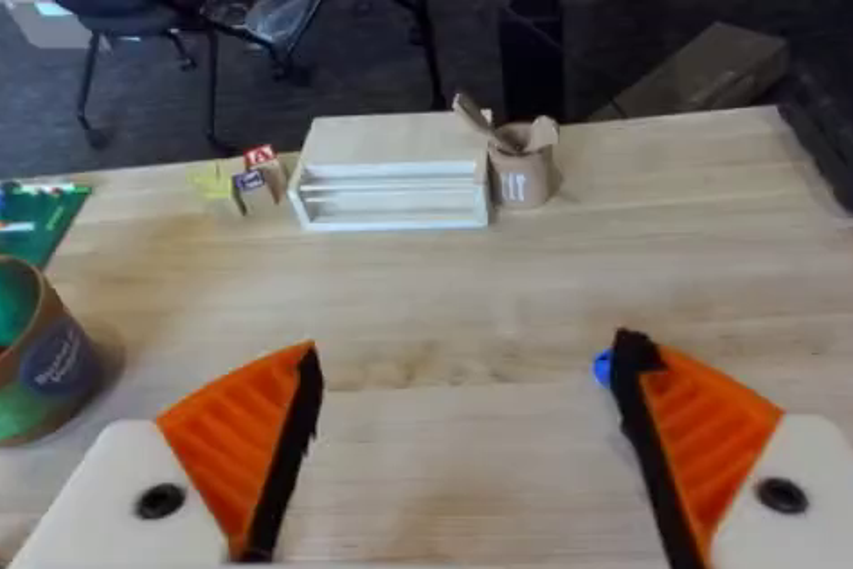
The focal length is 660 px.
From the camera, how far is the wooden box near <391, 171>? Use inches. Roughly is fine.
25in
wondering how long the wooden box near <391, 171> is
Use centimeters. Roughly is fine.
19cm
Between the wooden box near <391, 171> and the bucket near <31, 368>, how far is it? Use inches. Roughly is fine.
13in
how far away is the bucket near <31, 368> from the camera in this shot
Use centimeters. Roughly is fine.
50cm
